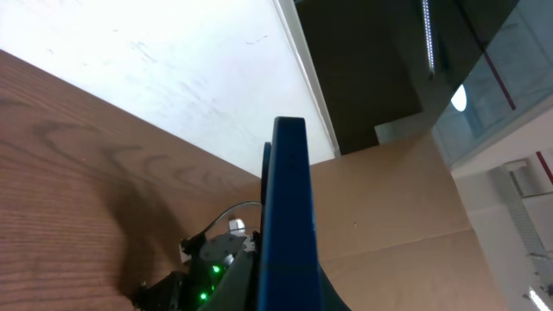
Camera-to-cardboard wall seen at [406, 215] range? 1.102 metres
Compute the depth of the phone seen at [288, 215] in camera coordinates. 0.075 metres
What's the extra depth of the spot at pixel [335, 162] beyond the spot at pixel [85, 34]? 0.869 metres
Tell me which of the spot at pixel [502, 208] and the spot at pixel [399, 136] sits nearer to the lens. the spot at pixel [399, 136]
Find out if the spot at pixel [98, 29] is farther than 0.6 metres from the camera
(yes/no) no
